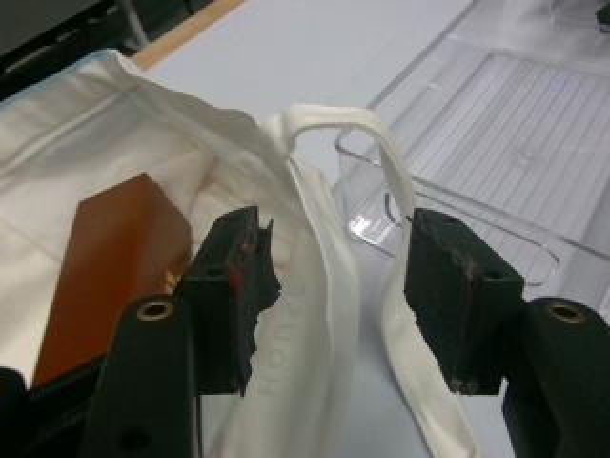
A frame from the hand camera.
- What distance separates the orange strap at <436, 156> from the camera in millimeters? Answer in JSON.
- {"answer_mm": null}
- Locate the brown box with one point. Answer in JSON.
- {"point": [107, 258]}
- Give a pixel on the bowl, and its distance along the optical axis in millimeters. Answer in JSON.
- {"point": null, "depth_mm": null}
